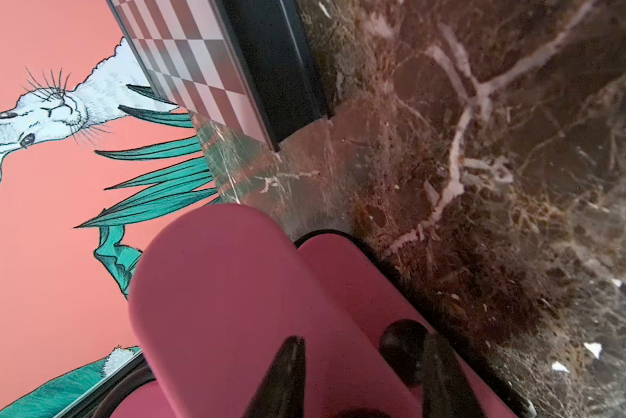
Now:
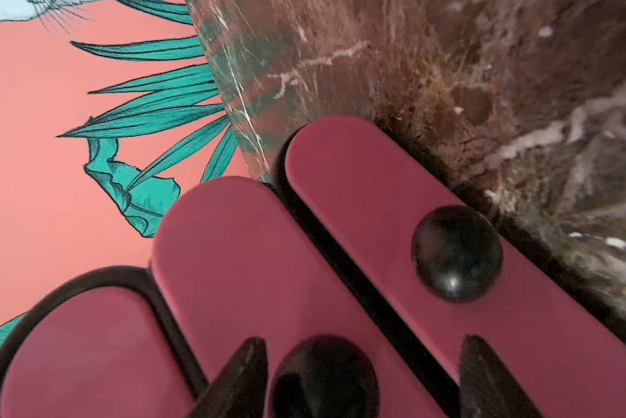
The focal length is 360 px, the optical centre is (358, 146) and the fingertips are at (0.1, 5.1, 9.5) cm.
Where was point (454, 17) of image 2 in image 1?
[359, 171]
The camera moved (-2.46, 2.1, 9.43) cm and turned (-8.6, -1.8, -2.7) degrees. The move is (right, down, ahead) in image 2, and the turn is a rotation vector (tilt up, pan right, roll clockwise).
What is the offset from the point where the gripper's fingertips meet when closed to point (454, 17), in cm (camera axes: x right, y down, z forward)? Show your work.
Same point in image 1: (359, 171)
Lens distortion: small, but non-square pixels can throw off triangulation
Depth by eye: about 11.8 cm
Right of the camera: about 3.1 cm
Down from the camera: about -3.9 cm
From the fingertips = (right, down, depth) - fingertips = (3.1, -3.9, 11.8) - (0.1, 5.1, 9.5) = (3.0, -9.0, 2.3) cm
Would the fingertips close on that exact spot? no
